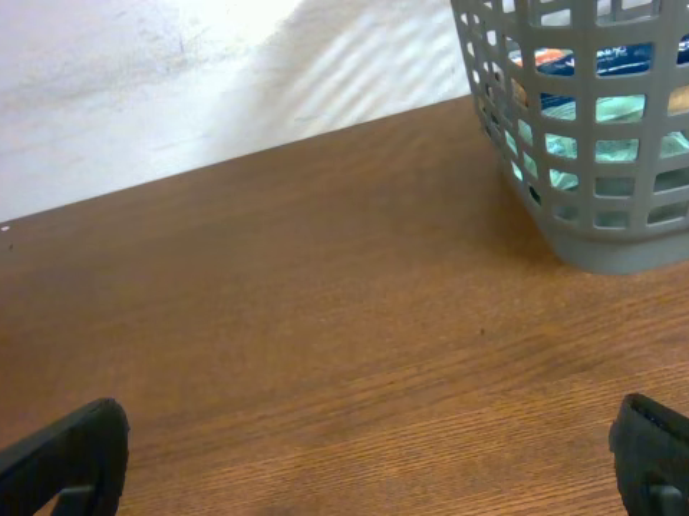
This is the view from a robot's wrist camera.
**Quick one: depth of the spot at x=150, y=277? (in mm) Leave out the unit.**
440

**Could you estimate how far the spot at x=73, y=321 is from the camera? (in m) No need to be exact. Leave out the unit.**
0.42

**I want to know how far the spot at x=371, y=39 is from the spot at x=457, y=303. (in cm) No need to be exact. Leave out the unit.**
36

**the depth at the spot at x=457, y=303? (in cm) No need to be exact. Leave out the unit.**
30

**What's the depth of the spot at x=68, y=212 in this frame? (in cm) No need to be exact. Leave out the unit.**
62

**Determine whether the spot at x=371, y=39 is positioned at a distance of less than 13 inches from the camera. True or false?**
false

